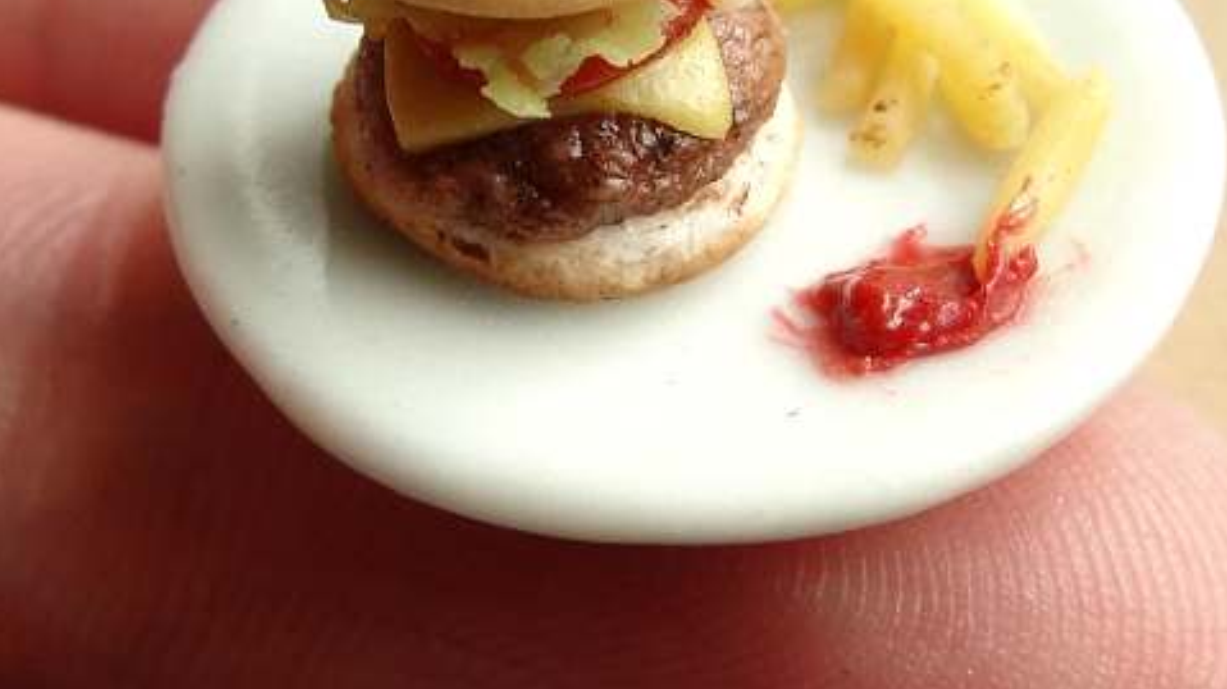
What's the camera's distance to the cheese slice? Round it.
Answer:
6 cm.
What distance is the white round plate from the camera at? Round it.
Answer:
7 cm.
